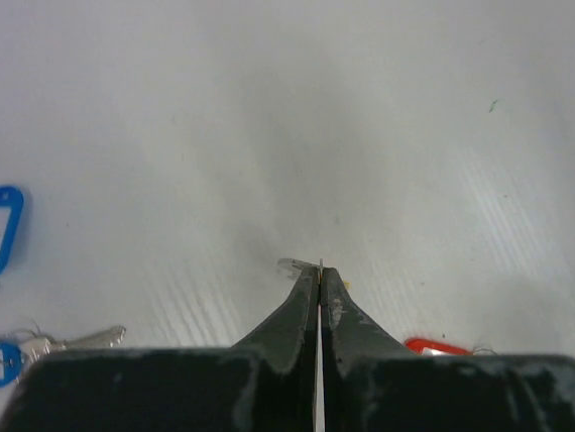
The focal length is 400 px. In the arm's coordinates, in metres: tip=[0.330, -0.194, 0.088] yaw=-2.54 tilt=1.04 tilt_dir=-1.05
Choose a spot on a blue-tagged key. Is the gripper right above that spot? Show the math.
Blue-tagged key: pixel (9, 196)
Going straight down, the gripper lands at: (303, 279)
Offset right in the picture ~ -0.146 m
Offset up in the picture ~ 0.041 m
Picture right, in the arm's axes = (cos(yaw), sin(yaw)) = (cos(-2.54), sin(-2.54)) = (-0.824, -0.566)
Picture up, in the arm's axes = (-sin(yaw), cos(yaw)) = (0.566, -0.824)
Move = offset right * picture right + offset up * picture up = -0.146 * (-0.824, -0.566) + 0.041 * (0.566, -0.824) = (0.144, 0.049) m
Target = tip + move = (0.330, -0.194) + (0.144, 0.049) = (0.474, -0.145) m
Distance to move = sqrt(0.144**2 + 0.049**2) = 0.152 m
Lined up (within 0.02 m)? 0.152 >= 0.02, so no
